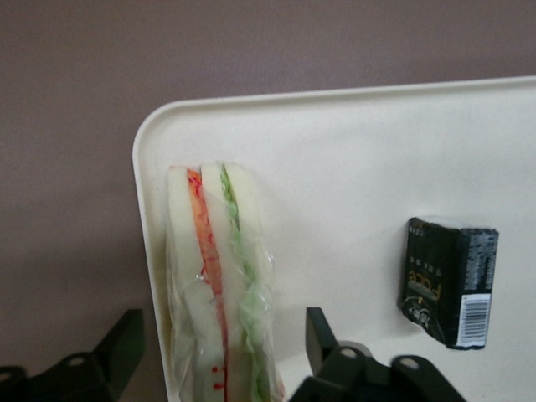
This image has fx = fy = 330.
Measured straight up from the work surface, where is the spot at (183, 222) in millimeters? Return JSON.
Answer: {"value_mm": 40}
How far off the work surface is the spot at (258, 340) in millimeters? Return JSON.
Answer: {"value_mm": 68}
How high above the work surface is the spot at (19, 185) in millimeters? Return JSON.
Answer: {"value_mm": 0}
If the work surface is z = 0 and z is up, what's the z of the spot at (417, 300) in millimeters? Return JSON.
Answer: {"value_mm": 24}
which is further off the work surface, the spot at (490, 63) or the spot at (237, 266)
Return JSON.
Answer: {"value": "spot at (237, 266)"}
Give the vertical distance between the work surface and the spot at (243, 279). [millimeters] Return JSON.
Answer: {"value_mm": 57}
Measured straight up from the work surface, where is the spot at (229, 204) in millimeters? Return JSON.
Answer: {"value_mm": 32}
